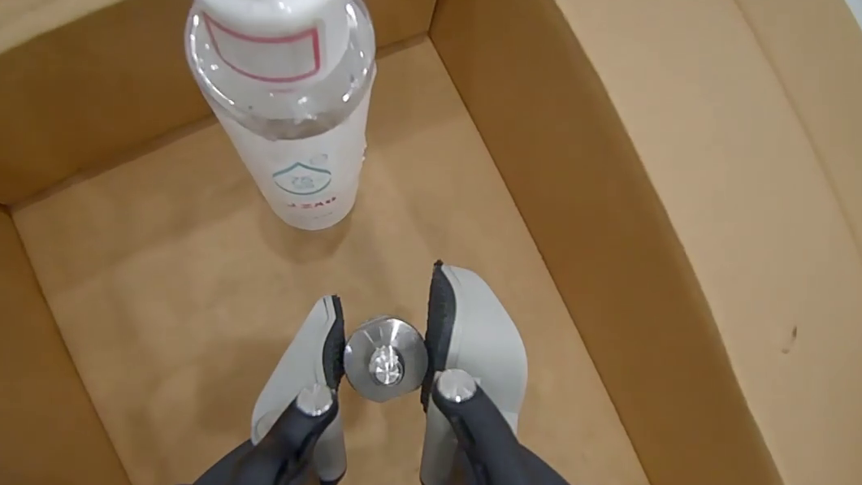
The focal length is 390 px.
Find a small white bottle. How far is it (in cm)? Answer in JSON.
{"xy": [280, 46], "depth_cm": 6.7}
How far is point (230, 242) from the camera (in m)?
0.17
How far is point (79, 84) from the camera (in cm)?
12.5
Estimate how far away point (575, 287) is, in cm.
17.5
